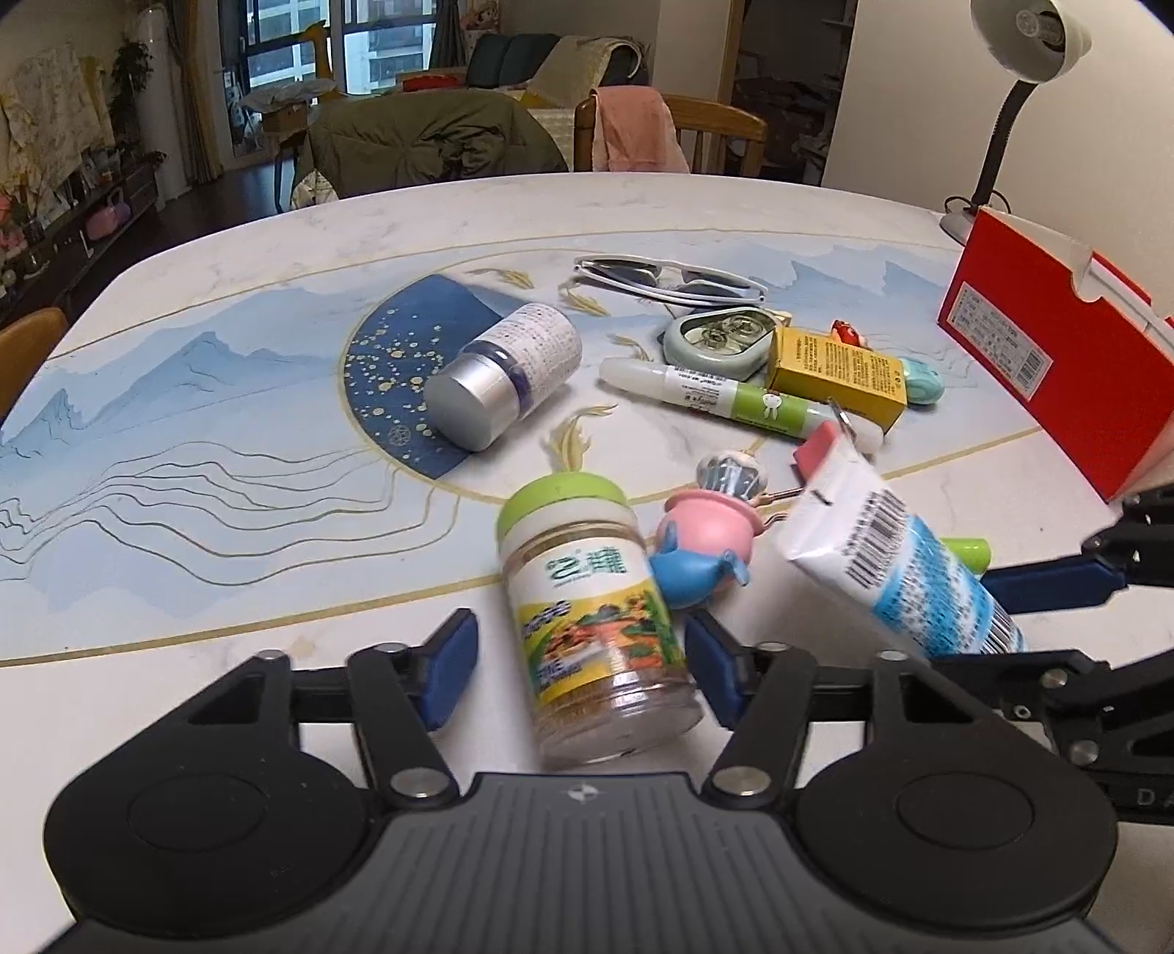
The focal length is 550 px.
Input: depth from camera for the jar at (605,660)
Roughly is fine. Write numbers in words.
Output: Thirteen centimetres.
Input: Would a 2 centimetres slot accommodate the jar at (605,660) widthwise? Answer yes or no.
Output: No.
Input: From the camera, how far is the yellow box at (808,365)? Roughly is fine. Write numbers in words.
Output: Twenty-five centimetres.
